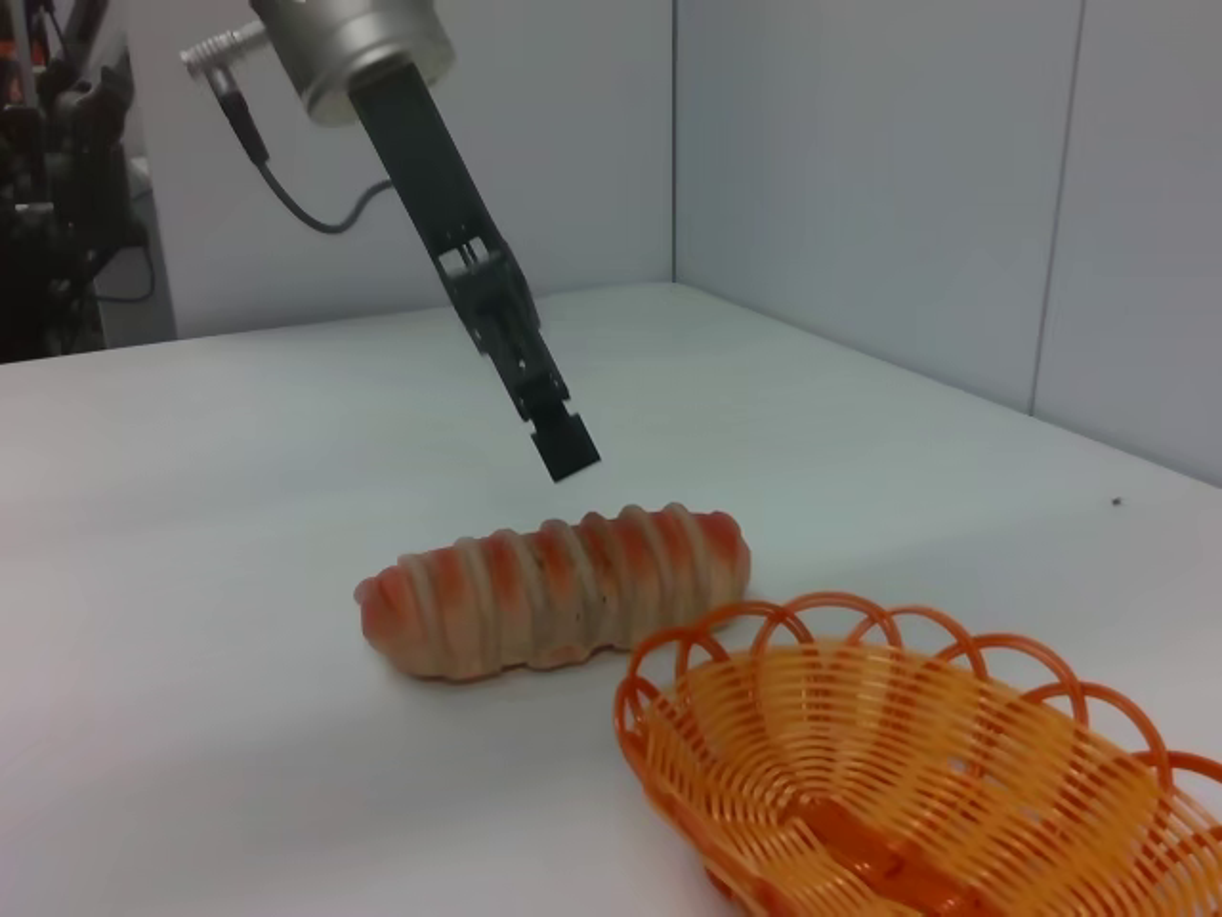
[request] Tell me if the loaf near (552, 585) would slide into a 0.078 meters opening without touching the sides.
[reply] Yes
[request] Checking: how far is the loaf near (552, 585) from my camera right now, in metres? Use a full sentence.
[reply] The distance from the camera to the loaf near (552, 585) is 0.406 meters.
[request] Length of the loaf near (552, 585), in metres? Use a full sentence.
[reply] The physical length of the loaf near (552, 585) comes to roughly 0.145 meters.
